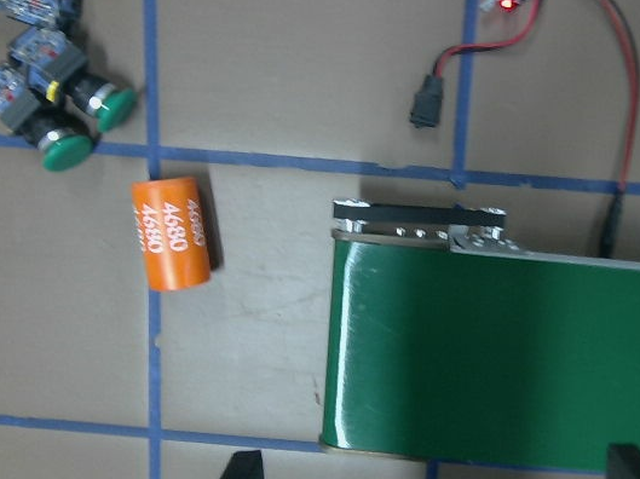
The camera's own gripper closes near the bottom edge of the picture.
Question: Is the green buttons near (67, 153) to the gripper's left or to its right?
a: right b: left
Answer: b

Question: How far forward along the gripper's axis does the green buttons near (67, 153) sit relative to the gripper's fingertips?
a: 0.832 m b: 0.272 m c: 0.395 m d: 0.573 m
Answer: b

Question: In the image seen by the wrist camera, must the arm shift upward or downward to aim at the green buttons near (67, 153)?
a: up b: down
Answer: a

